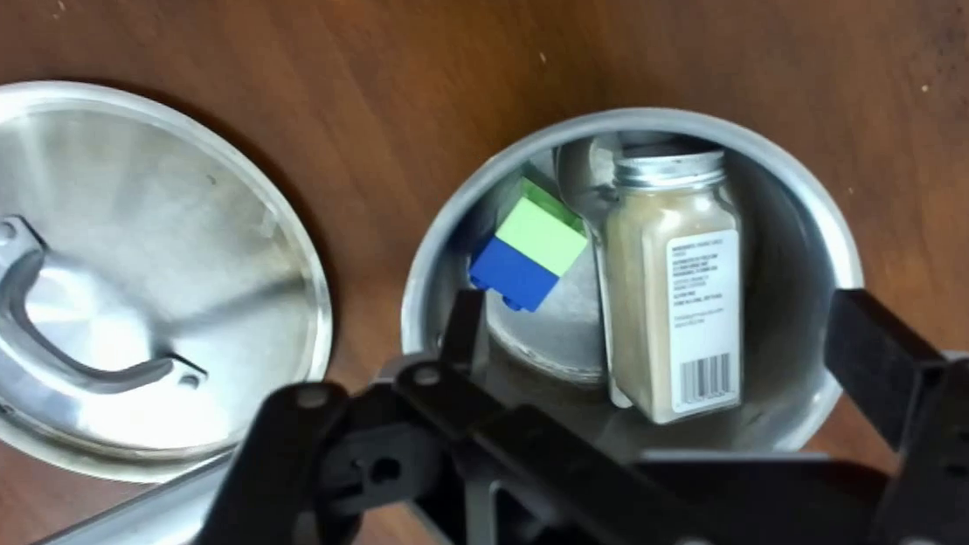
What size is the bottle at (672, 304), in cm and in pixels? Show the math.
Physical size ≈ 10.5 cm
Edge pixels: (672, 147), (672, 420)
Size in the image = 420 - 147 = 273 px
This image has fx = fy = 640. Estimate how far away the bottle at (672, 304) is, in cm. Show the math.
Distance from the camera = focal length * physical size / size in the image = 640 * 10.5 / 273 = 24.6 cm
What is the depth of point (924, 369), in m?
0.123
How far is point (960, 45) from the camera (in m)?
0.267
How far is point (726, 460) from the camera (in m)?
0.096
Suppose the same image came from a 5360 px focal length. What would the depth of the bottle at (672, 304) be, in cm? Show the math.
Distance from the camera = focal length * physical size / size in the image = 5360 * 10.5 / 273 = 206.2 cm
